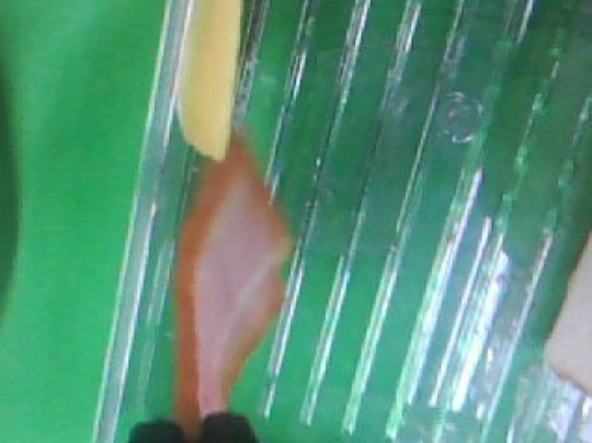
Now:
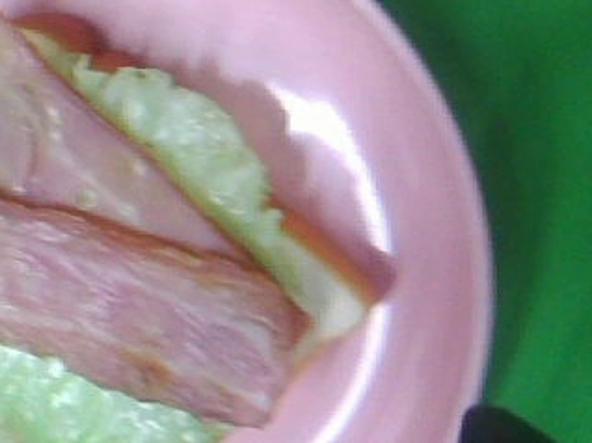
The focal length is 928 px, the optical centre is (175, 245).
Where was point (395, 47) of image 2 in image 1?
out of view
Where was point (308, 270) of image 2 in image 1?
out of view
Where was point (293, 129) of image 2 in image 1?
out of view
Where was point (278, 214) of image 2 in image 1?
out of view
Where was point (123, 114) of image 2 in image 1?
out of view
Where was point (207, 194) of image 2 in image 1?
out of view
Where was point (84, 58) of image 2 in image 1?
out of view
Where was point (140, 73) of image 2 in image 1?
out of view
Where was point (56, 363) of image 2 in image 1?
out of view
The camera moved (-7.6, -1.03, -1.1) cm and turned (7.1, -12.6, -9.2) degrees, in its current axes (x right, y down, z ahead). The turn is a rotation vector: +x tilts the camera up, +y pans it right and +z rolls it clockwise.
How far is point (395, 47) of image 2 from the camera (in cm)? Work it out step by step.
Match in image 1: out of view, so can't triangulate
Depth by eye: about 20.9 cm
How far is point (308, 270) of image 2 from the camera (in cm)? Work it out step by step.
Match in image 1: out of view, so can't triangulate
Depth by eye: about 23.2 cm
